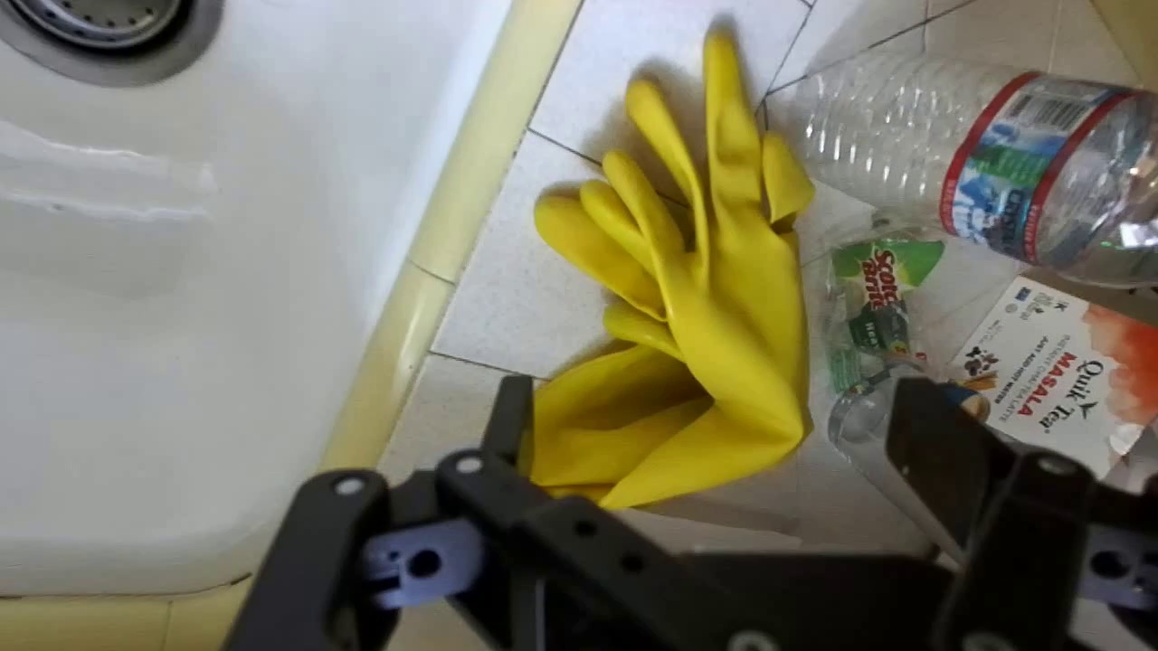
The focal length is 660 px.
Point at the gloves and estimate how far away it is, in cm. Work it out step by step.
Position in the image: (742, 325)
Endpoints: (573, 266), (799, 268)
Span in the image = sqrt((799 - 573)**2 + (268 - 266)**2) = 226 px
Real span ~ 10.3 cm
Distance = focal length * real span / span in the image = 660 * 10.3 / 226 = 30.1 cm
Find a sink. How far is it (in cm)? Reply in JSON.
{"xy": [245, 298], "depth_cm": 28.9}
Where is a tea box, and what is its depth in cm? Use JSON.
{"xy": [1068, 372], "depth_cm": 46.3}
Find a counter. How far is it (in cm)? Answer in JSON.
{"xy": [507, 280], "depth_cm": 30.9}
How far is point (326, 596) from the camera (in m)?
0.08
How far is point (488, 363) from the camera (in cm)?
32.5
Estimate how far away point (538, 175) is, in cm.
29.2
